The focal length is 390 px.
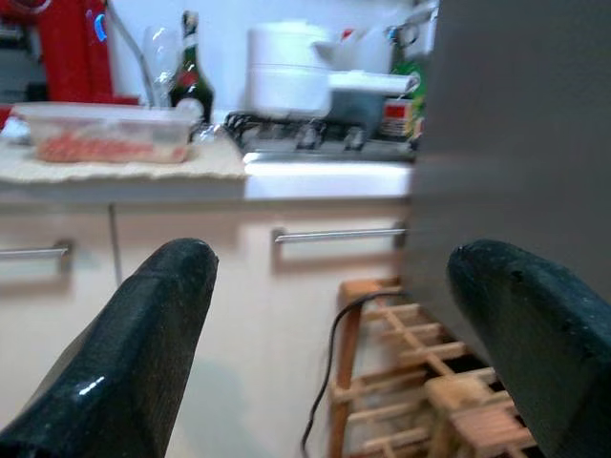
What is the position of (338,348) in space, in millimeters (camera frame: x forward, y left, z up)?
(603, -53, -195)

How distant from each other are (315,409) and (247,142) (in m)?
0.443

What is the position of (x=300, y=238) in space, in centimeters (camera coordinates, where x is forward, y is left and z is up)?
(50.9, 0.5, -1.9)

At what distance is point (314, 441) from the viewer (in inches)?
26.21

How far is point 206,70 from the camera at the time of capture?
3.064 feet

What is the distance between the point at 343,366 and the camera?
0.600 metres

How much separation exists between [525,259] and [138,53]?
917mm

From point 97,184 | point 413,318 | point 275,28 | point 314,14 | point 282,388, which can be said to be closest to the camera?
point 97,184

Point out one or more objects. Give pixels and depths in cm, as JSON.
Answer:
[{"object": "white pot", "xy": [285, 80], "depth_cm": 77.3}, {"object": "dark bottle", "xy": [192, 71], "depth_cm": 82.8}]

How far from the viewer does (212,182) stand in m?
0.440

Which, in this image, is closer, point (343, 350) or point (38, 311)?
point (38, 311)

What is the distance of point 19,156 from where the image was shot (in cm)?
44.3

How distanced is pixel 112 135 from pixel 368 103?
61.2 cm

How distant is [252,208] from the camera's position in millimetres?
493

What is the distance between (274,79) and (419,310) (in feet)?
1.731

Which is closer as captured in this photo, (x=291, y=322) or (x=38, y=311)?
(x=38, y=311)

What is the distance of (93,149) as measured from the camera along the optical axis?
1.397 ft

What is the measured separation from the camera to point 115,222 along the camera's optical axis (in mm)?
448
